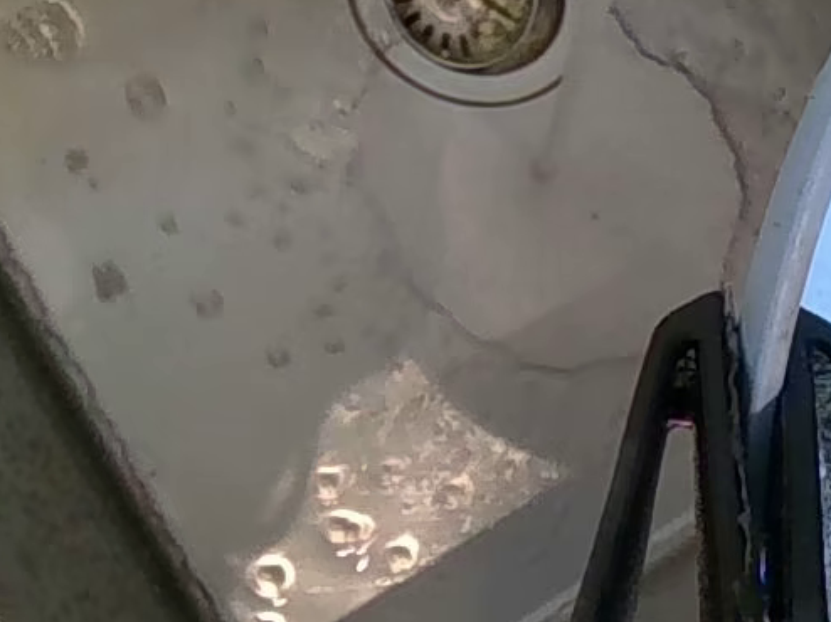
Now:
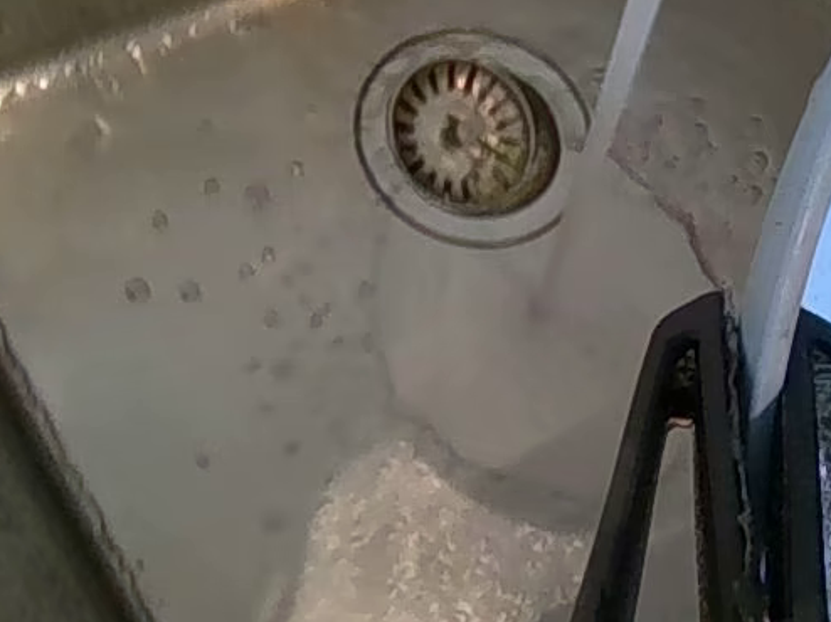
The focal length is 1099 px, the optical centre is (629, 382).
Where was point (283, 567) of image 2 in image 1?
[279, 438]
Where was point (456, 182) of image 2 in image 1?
[455, 37]
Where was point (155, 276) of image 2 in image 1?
[137, 134]
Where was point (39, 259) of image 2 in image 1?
[14, 115]
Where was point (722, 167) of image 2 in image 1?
[738, 22]
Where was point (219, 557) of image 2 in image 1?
[213, 427]
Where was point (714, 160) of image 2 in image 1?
[729, 14]
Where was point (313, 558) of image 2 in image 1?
[310, 430]
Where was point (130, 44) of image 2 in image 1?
out of view
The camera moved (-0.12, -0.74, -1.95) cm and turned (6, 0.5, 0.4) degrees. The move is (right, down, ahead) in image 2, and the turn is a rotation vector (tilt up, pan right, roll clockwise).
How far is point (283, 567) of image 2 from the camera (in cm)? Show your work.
Match in image 1: (279, 438)
Lens distortion: small
Corrected for the turn = (279, 438) rotated by (-6, -0.5, -0.4) degrees = (265, 557)
Shift in x = 265 - 283 = -18 px
Pixels from centre = 265 - 629 = -364 px
Depth = (focal length * move right - pixels from centre * move ahead) / shift = (1099 * (-0.12) - (-364) * (-1.95)) / (-18) = (-131.88 - 709.8) / (-18) = -841.68 / (-18) = 46.8 cm
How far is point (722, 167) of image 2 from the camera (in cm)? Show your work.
Match in image 1: (738, 22)
Lens distortion: small
Corrected for the turn = (738, 22) rotated by (-6, -0.5, -0.4) degrees = (723, 145)
Shift in y = 145 - 167 = -22 px
Pixels from centre = 145 - 382 = -237 px
Depth = (focal length * move down - pixels from centre * move ahead) / shift = (1099 * (-0.74) - (-237) * (-1.95)) / (-22) = (-813.26 - 462.15) / (-22) = -1275.41 / (-22) = 58.0 cm
